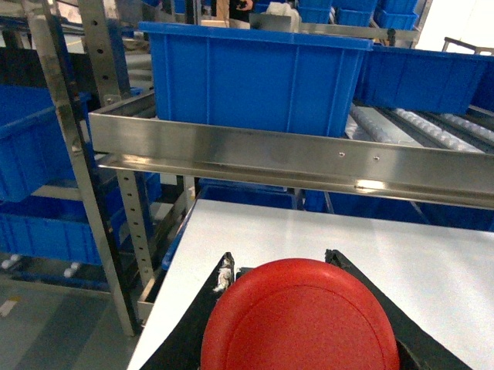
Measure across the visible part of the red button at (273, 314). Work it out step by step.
Physical size ≈ 3.7 cm
Opposite edges: (211, 314), (386, 314)
Size in the image = 386 - 211 = 175 px
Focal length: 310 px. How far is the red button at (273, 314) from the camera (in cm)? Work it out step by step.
Distance = focal length × physical size / size in the image = 310 × 3.7 / 175 = 6.6 cm
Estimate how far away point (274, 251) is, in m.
0.534
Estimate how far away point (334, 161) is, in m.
0.515
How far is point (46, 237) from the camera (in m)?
1.036
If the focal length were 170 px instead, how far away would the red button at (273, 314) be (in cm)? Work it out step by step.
Distance = focal length × physical size / size in the image = 170 × 3.7 / 175 = 3.6 cm
